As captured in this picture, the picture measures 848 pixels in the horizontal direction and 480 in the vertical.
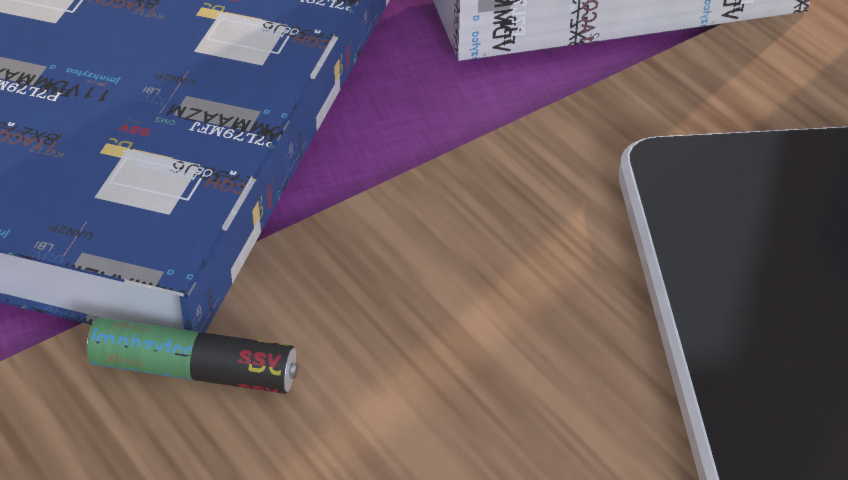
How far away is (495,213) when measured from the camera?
37.6cm

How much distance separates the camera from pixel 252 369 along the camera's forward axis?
1.076 ft

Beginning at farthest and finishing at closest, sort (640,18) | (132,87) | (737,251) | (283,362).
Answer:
(640,18)
(132,87)
(737,251)
(283,362)

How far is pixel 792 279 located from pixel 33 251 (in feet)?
0.554

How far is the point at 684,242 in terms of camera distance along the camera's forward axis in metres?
0.357

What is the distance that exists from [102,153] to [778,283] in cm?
15.8

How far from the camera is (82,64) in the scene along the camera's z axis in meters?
0.386

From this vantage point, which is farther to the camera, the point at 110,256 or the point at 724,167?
the point at 724,167

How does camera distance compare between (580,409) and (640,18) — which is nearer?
(580,409)

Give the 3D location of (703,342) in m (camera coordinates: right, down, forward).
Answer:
(0.060, 0.022, 0.335)

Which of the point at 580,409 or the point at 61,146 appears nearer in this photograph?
the point at 580,409

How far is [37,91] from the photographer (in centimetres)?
37.9

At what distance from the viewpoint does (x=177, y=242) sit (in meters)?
0.341

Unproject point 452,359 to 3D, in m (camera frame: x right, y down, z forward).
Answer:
(0.006, 0.026, 0.342)

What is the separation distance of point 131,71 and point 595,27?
0.126 meters

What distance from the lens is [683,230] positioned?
0.360 metres

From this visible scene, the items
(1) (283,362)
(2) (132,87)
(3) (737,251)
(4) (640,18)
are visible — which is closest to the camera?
(1) (283,362)

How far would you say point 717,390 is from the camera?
0.325m

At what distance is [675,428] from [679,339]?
0.020 m

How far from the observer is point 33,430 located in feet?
1.071

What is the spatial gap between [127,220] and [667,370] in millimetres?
124

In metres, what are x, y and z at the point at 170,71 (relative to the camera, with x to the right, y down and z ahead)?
(-0.063, -0.042, 0.385)
